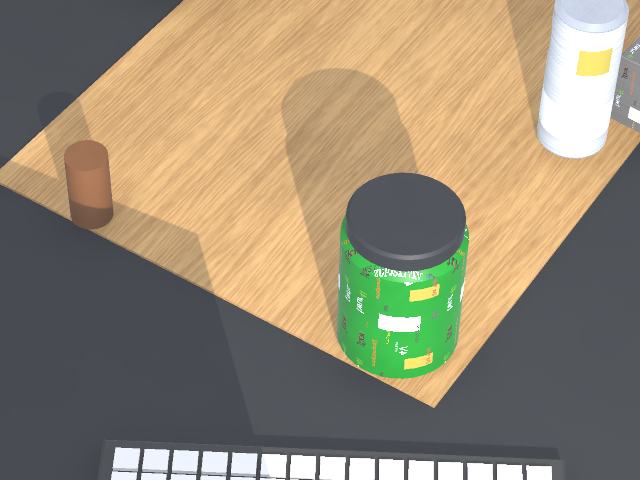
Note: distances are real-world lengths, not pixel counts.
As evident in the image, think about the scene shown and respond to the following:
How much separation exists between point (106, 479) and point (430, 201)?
275 millimetres

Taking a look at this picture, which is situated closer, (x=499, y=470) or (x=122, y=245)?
(x=499, y=470)

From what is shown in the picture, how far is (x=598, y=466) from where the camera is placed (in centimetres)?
125.3

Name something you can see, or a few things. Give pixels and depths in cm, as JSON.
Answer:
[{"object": "can", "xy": [581, 75], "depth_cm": 137.5}]

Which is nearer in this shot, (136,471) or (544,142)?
(136,471)

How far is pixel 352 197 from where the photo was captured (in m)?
1.240

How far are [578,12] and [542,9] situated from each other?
0.209 m

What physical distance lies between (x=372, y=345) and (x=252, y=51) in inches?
13.52

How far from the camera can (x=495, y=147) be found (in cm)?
145.0

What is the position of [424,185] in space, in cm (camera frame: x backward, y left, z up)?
(-124.7, -6.8, 3.6)

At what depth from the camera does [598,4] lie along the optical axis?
1.359 meters

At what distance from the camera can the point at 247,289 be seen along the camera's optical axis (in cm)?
134.9

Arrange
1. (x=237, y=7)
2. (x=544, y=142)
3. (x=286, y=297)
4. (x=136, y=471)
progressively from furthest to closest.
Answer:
1. (x=237, y=7)
2. (x=544, y=142)
3. (x=286, y=297)
4. (x=136, y=471)

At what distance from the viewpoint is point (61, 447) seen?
4.121 ft

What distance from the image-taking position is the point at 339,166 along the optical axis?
4.702 ft

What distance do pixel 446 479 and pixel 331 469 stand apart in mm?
74

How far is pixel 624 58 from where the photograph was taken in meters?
1.425

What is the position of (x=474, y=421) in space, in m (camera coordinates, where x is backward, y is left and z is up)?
(-1.276, -0.103, -0.121)
